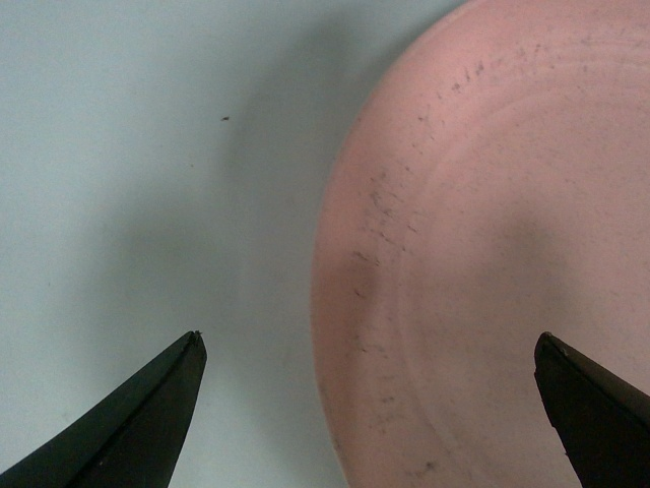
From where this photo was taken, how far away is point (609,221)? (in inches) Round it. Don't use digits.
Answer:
Six inches
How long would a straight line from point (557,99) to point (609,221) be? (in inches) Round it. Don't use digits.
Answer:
Two inches
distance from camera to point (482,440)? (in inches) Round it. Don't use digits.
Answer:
Six inches
